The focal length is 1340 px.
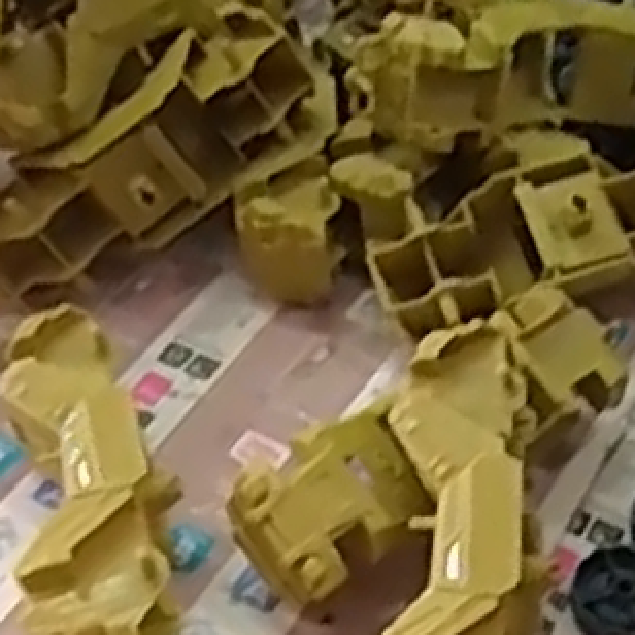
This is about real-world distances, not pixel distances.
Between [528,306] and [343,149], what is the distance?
0.135 meters

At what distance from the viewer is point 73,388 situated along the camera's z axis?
50.9cm

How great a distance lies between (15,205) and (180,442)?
129mm

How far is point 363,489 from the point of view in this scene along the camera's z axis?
472 millimetres

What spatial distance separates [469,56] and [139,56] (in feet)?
0.470

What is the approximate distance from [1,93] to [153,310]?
0.381 ft

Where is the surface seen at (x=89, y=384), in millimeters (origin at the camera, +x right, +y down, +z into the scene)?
(-85, 26, 510)

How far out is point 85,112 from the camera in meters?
0.590

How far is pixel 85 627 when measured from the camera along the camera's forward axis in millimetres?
434

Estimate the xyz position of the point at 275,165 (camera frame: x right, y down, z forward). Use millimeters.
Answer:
(-18, -67, 607)

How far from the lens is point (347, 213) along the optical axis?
23.79 inches

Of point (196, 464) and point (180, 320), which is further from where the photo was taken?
point (180, 320)

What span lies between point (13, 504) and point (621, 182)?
0.290m

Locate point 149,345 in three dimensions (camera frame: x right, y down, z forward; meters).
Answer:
(-0.074, 0.013, 0.602)

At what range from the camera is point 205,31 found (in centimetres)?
61.1

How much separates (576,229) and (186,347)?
0.179m

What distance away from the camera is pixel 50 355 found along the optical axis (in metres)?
0.539

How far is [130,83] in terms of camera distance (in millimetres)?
598

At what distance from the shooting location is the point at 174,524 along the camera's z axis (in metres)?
0.527
